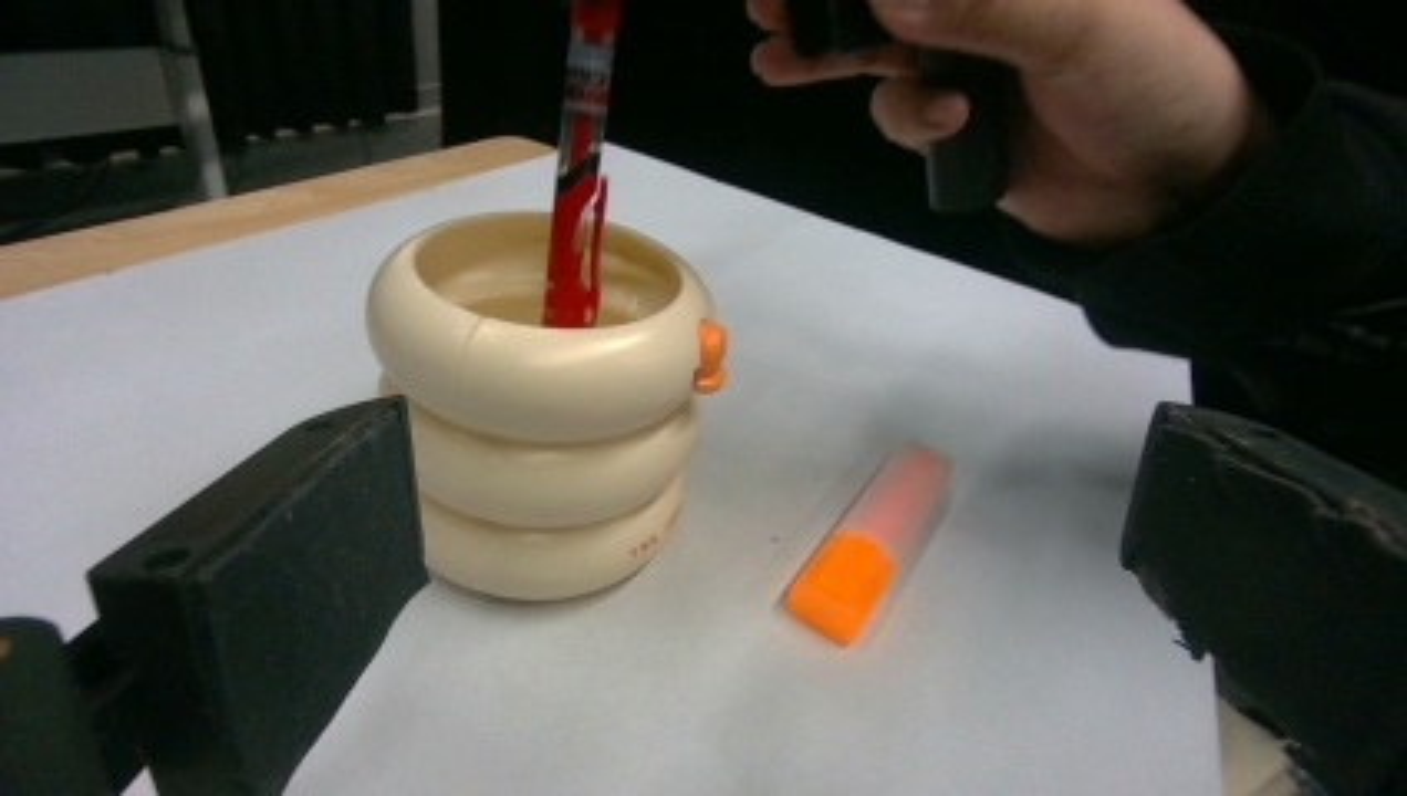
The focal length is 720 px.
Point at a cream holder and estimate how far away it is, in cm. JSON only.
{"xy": [555, 419], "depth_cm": 18.7}
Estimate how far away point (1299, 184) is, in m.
0.22
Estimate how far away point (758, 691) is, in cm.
22.1
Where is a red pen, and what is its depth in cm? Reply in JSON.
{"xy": [579, 207], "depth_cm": 20.0}
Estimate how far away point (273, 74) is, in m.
2.08
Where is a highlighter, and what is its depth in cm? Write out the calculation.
Position in the image: (877, 538)
Endpoints: (842, 517), (905, 561)
Size in pixels = √((905 − 842)² + (561 − 517)²) = 77 px
Actual size ≈ 2.7 cm
Depth = focal length × actual size / size in pixels = 720 × 2.7 / 77 = 25.2 cm
